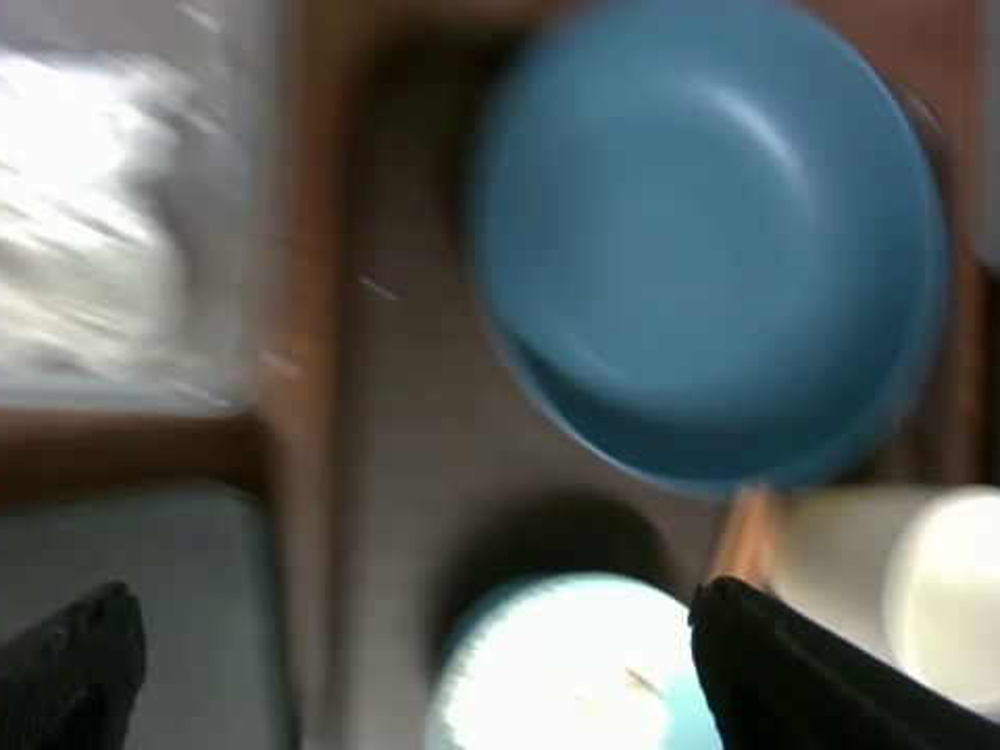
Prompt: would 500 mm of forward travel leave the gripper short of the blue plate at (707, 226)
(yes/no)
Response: no

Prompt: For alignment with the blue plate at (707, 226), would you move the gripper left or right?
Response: right

